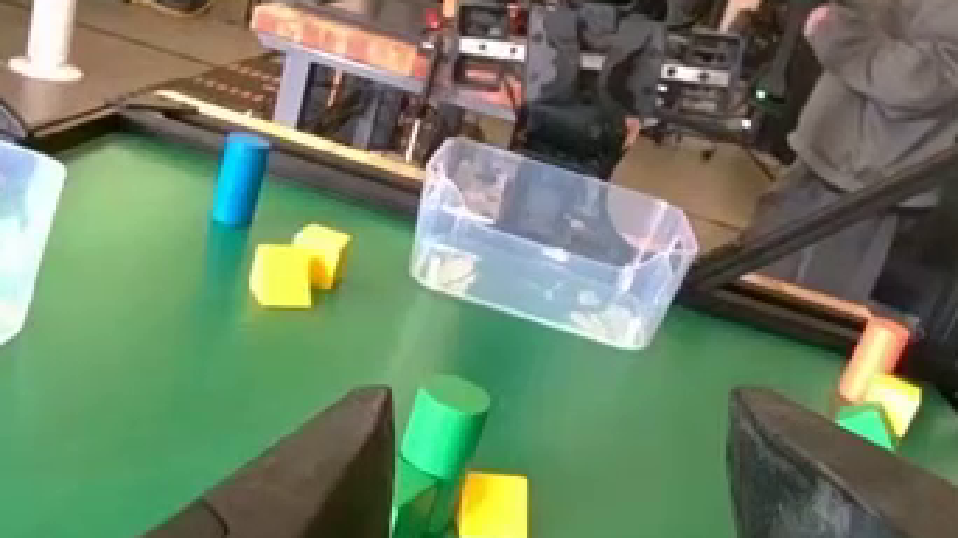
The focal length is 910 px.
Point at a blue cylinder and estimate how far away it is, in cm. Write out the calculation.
Position in the image: (247, 149)
Edges: (230, 226), (249, 136)
Size in the image = sqrt((249 - 230)^2 + (226 - 136)^2) = 92 px
True size: about 6.5 cm
Depth = focal length * true size / size in the image = 910 * 6.5 / 92 = 64.3 cm
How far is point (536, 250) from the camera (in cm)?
60.4
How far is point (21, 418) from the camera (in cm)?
37.6
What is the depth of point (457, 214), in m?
0.608
